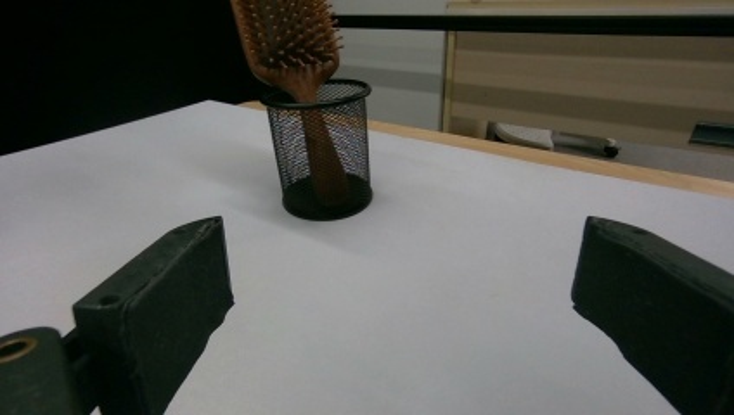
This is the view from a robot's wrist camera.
Comparing the brush at (289, 40) and the spot at pixel (64, 178), the more distant object is the spot at pixel (64, 178).
The spot at pixel (530, 168) and the brush at (289, 40) sit about 0.27 meters from each other.
Taking depth into account, the spot at pixel (284, 211) and the spot at pixel (450, 125) are 1.38 meters apart.
As far as I can tell, the spot at pixel (530, 168) is 0.40 meters from the camera.
The picture puts the spot at pixel (450, 125) at a depth of 1.59 meters.
The additional distance from the camera to the spot at pixel (570, 70), beyond the spot at pixel (284, 211), is 0.91 meters.
From where the picture was taken, the spot at pixel (142, 135) is about 0.53 meters away.
